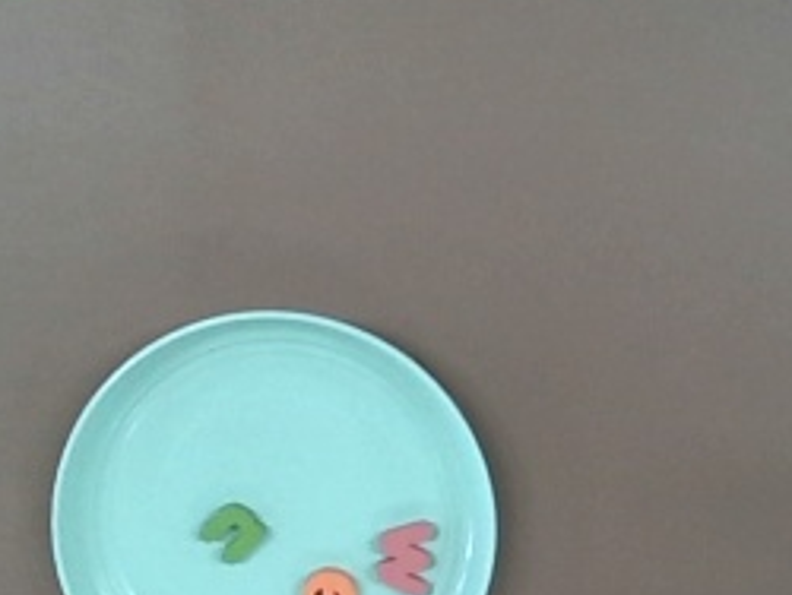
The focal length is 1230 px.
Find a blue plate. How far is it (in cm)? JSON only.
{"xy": [255, 457], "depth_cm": 56.1}
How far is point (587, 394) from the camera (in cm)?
55.5
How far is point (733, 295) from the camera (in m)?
0.55
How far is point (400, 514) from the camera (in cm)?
56.4
